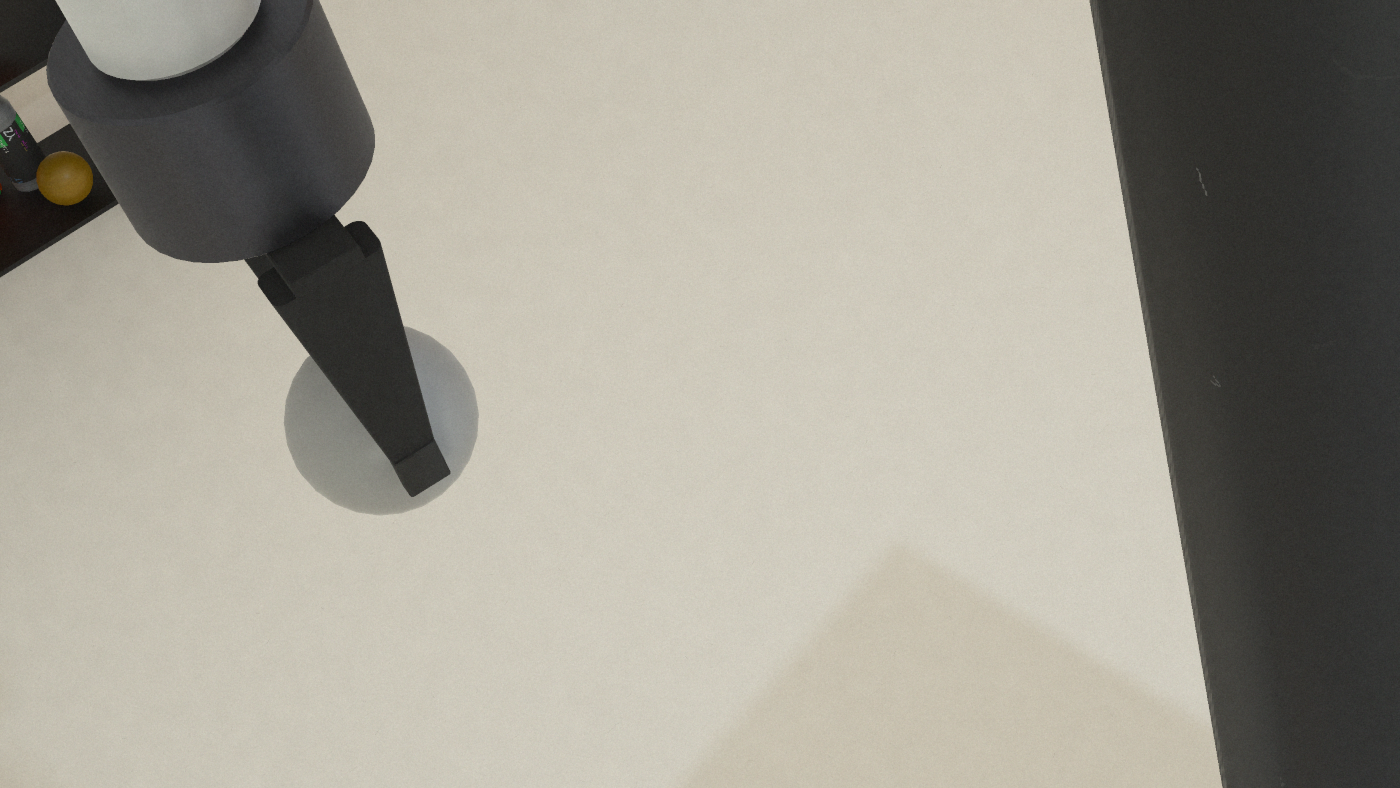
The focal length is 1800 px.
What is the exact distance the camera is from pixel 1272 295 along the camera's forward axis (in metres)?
0.204

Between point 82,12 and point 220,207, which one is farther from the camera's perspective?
point 220,207

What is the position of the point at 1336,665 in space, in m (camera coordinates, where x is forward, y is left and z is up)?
(0.251, -0.089, -0.038)

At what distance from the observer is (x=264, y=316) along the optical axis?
6.750 feet

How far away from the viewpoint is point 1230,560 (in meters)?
0.254

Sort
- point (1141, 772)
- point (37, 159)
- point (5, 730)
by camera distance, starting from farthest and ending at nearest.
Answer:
point (37, 159) → point (5, 730) → point (1141, 772)

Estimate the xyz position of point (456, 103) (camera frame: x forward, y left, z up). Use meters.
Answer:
(2.228, 0.301, 0.359)

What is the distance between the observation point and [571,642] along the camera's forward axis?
168.2 centimetres

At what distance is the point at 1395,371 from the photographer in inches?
7.94

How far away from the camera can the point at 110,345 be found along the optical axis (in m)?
2.082

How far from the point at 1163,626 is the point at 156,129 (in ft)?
4.092

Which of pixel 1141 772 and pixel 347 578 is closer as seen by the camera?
pixel 1141 772

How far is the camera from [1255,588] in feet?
0.821

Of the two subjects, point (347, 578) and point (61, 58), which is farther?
point (347, 578)

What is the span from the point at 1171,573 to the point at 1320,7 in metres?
1.479

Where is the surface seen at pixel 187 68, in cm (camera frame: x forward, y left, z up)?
(47.4, 13.5, 8.6)

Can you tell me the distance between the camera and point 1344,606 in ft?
0.785

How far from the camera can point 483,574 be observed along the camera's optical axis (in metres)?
1.755

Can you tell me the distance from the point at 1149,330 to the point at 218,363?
1.879m

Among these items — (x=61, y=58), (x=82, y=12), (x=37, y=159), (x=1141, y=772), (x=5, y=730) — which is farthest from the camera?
(x=37, y=159)

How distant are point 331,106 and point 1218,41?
1.171 feet

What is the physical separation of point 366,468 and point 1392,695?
16.00 inches

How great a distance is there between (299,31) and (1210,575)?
1.014ft
